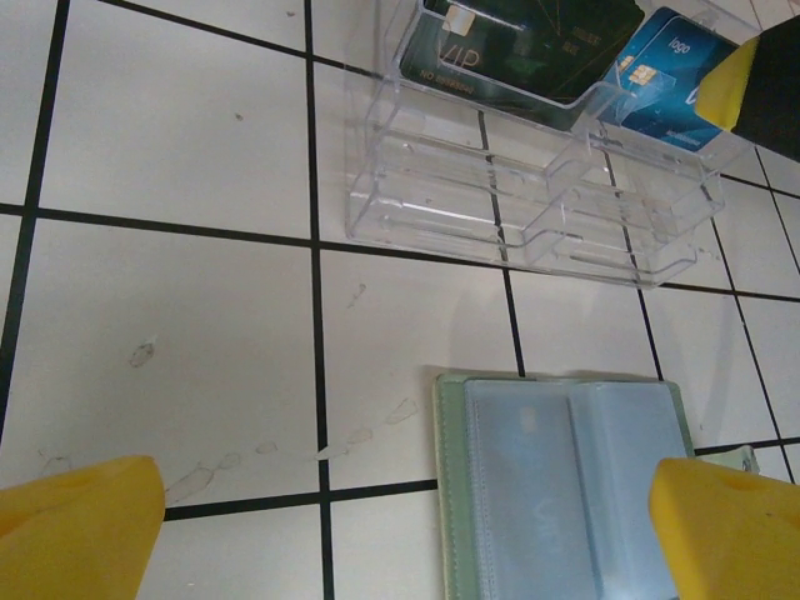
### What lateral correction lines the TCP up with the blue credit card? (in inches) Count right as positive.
4.6

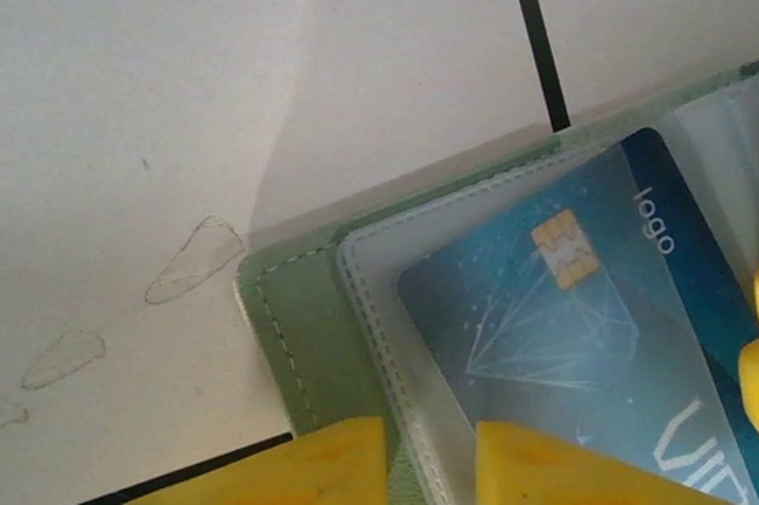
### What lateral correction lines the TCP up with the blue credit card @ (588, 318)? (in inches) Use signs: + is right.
1.0

